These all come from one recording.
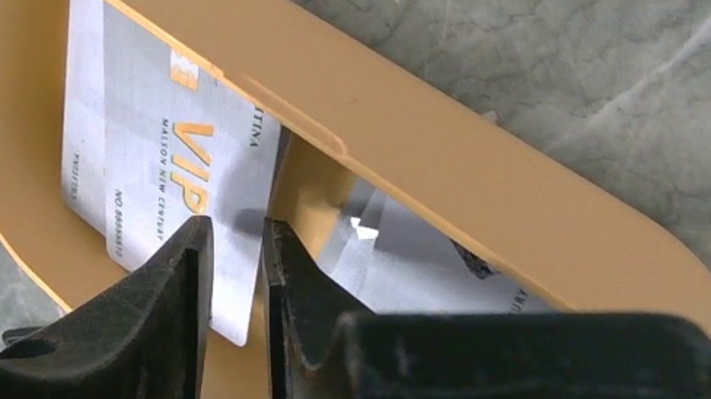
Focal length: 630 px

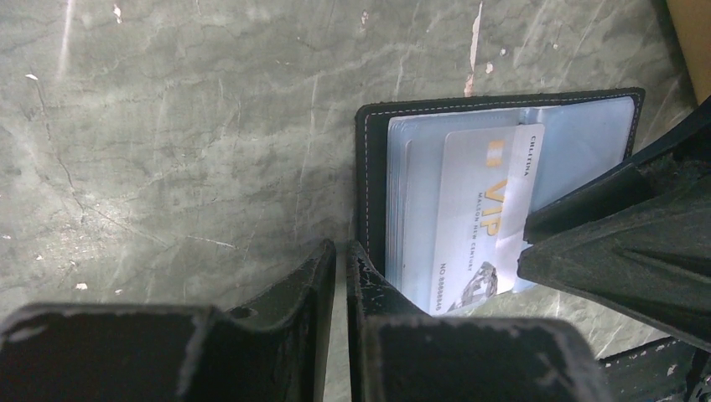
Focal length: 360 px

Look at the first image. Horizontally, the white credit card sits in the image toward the left.
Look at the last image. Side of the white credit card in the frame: right.
